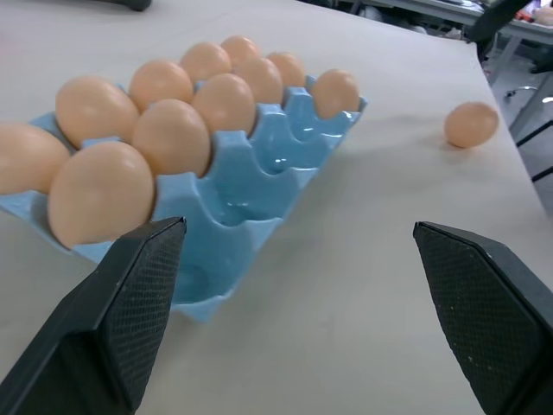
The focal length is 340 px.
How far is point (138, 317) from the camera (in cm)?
6.8
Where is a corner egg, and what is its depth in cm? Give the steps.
Pixel: (160, 79)
Opposite edges: (129, 90), (189, 77)
Size in the image = sqrt((189 - 129)^2 + (90 - 77)^2) = 61 px
Actual size ≈ 3.4 cm
Depth = focal length * actual size / size in the image = 340 * 3.4 / 61 = 19.0 cm
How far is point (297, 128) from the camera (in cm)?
22.9
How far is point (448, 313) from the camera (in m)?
0.084
